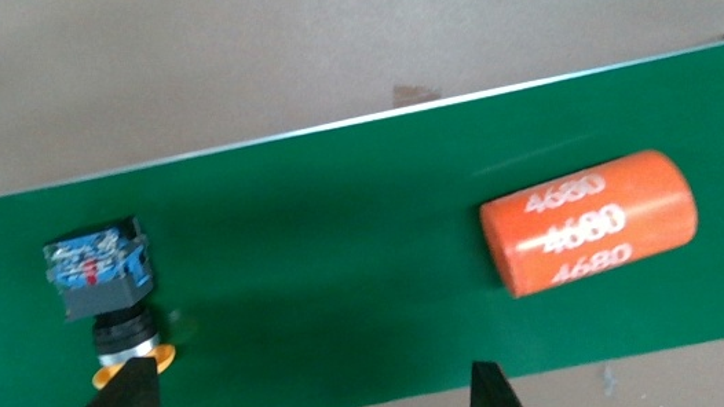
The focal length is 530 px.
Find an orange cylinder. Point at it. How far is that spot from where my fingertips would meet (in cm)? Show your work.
Where the fingertips would meet: at (319, 374), depth: about 16.4 cm
Orange cylinder: at (600, 219), depth: about 23.8 cm
Forward = object depth - fingertip depth = 23.8 - 16.4 = 7.4 cm
Right of the fingertips: about 12.1 cm
Down from the fingertips: about -4.3 cm
Straight-line distance = sqrt(forward^2 + right^2 + down^2) = sqrt(7.4^2 + 12.1^2 + (-4.3)^2) = 14.8 cm
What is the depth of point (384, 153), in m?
0.259
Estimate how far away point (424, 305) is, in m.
0.272
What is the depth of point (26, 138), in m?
0.333
